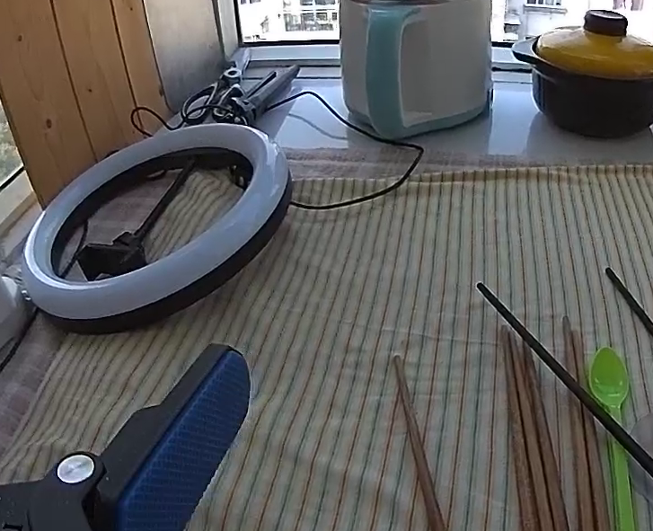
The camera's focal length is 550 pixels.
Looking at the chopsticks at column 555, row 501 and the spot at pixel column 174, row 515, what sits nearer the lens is the spot at pixel column 174, row 515.
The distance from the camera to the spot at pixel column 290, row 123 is 62.7 centimeters.
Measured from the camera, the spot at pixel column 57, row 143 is 50.1 centimeters away.
